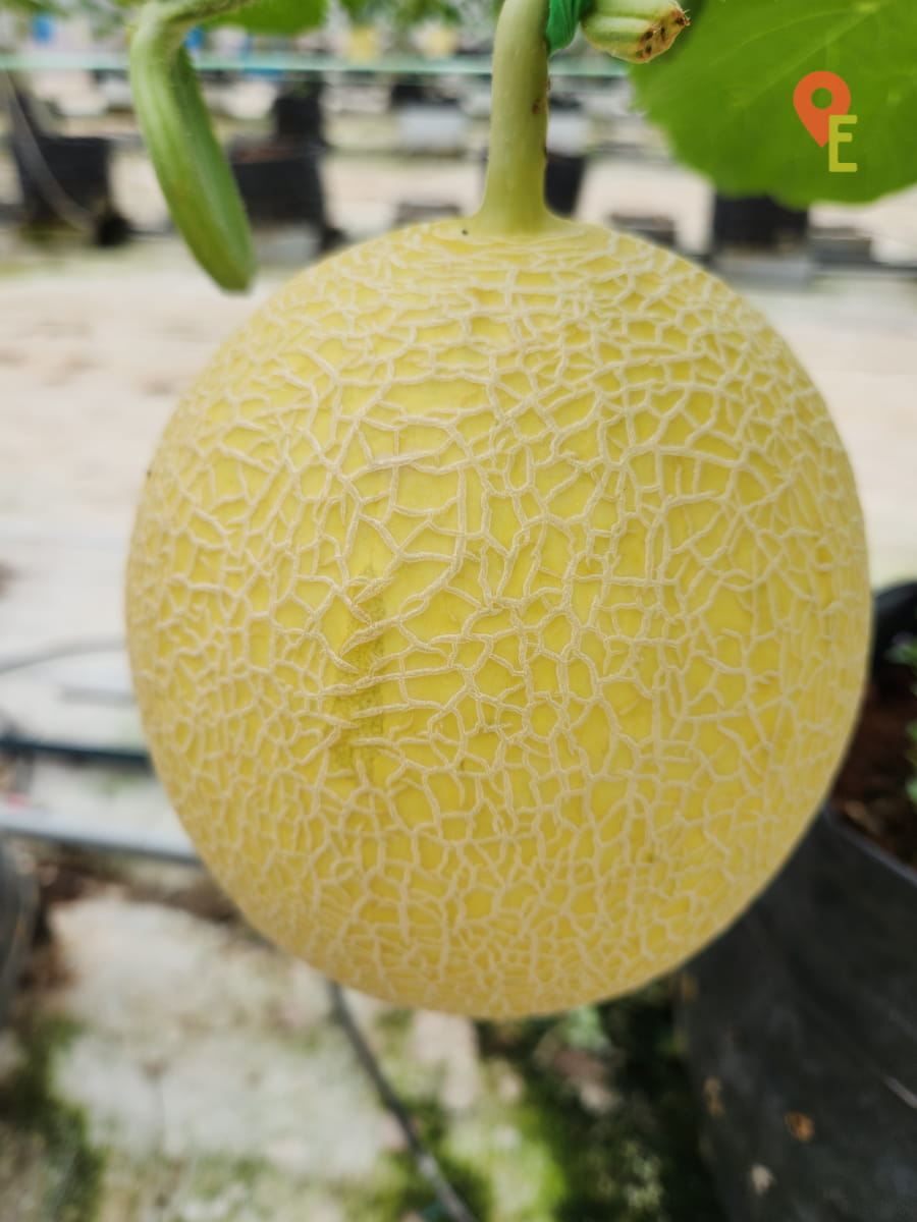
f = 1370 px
How far away from the viewer does the yellow melon sit? -> 256 millimeters
Find the depth of pixel (834,592). -> 280 millimeters
Estimate depth: pixel (525,374). -> 265 millimeters
Pixel (774,603) is how far from the camera? -> 269 millimeters
how far away is pixel (318,487) from the camera in this shot -> 265 millimeters
